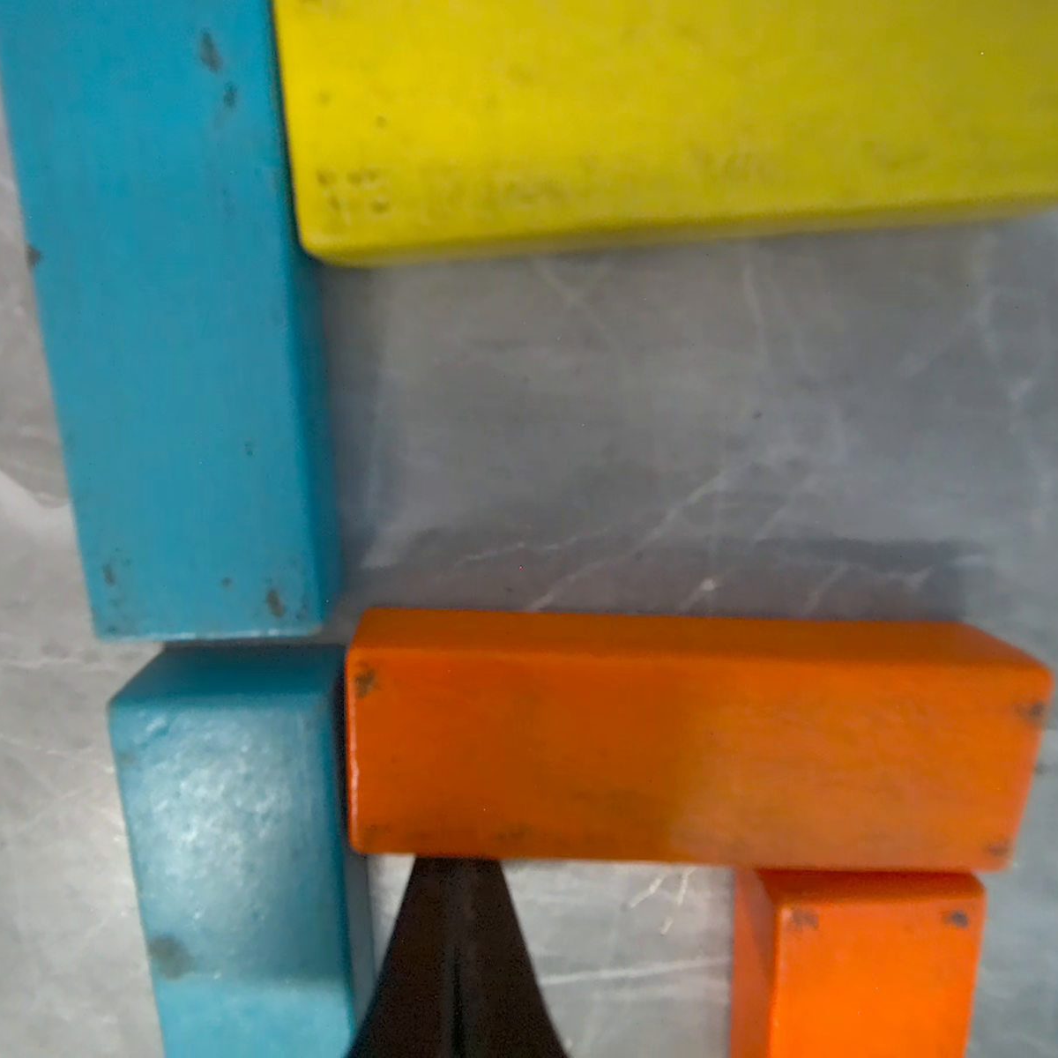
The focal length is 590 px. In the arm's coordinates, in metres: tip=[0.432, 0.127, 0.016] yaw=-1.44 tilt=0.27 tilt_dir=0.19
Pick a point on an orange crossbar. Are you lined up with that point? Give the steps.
Orange crossbar: pixel (685, 733)
Going straight down, the gripper lands at: (463, 839)
Offset right in the picture ≈ 0.029 m
Offset up in the picture ≈ 0.028 m
Picture right, in the arm's axes = (cos(yaw), sin(yaw)) = (cos(-1.44), sin(-1.44)) = (0.130, -0.991)
Picture up, in the arm's axes = (-sin(yaw), cos(yaw)) = (0.991, 0.130)
Move = offset right × picture right + offset up × picture up = 0.029 × (0.130, -0.991) + 0.028 × (0.991, 0.130) = (0.032, -0.025) m
Goal = tip + move = (0.432, 0.127) + (0.032, -0.025) = (0.464, 0.102) m
Distance to move = √(0.032² + (-0.025)²) = 0.041 m
Lined up (within 0.02 m)? 0.041 ≥ 0.02, so no
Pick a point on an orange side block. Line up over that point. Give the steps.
Orange side block: pixel (859, 962)
Going straight down, the gripper lands at: (463, 839)
Offset right in the picture ≈ 0.058 m
Offset up in the picture ≈ -0.006 m
Picture right, in the arm's axes = (cos(yaw), sin(yaw)) = (cos(-1.44), sin(-1.44)) = (0.130, -0.991)
Picture up, in the arm's axes = (-sin(yaw), cos(yaw)) = (0.991, 0.130)
Move = offset right × picture right + offset up × picture up = 0.058 × (0.130, -0.991) + (-0.006) × (0.991, 0.130) = (0.002, -0.058) m
Goal = tip + move = (0.432, 0.127) + (0.002, -0.058) = (0.434, 0.069) m
Distance to move = √(0.002² + (-0.058)²) = 0.058 m
Lined up to begin with (within 0.02 m)? 0.058 ≥ 0.02, so no
